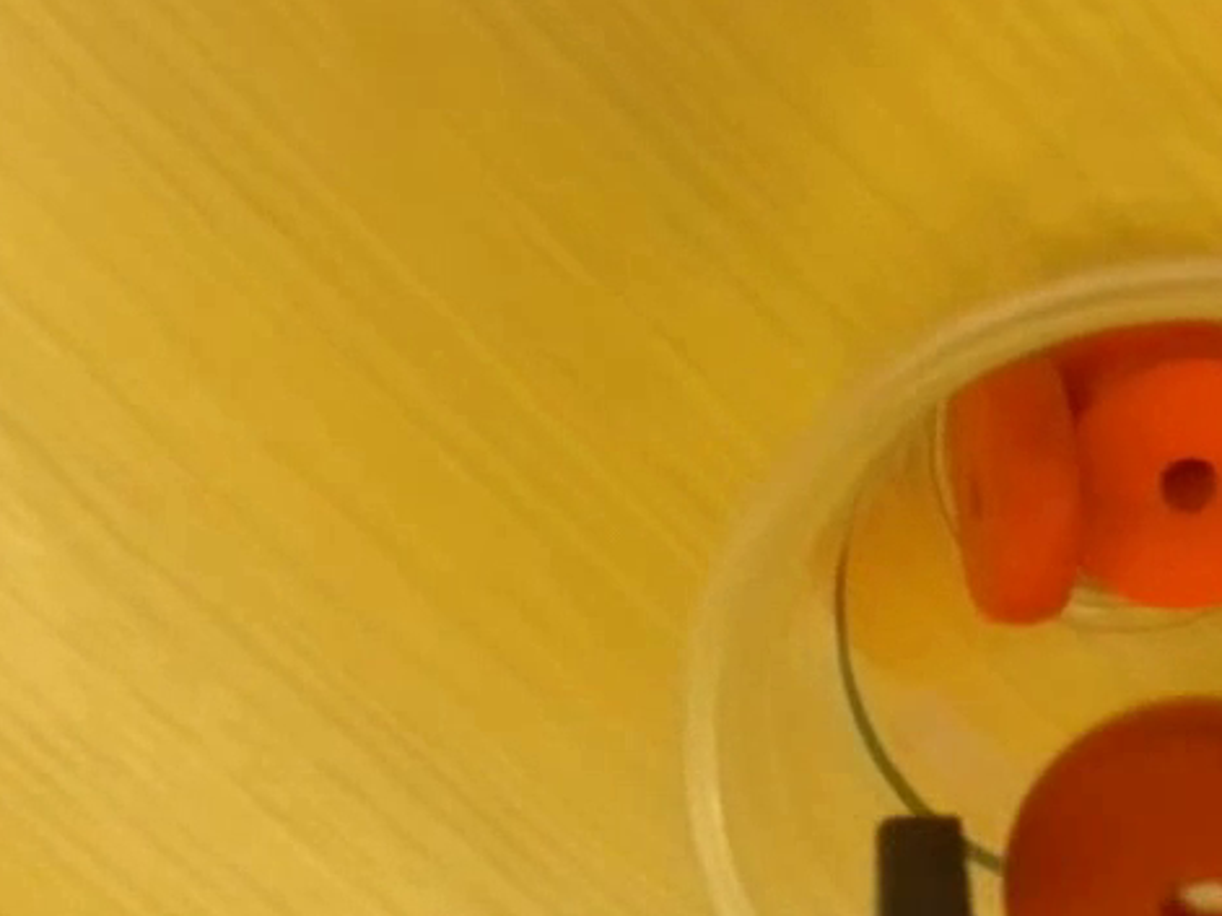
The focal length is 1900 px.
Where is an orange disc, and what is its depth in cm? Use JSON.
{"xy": [1205, 855], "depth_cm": 16.2}
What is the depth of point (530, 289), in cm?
27.4
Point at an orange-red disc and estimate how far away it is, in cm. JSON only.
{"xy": [1010, 419], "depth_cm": 24.4}
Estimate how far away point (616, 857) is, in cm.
31.3
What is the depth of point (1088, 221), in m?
0.26
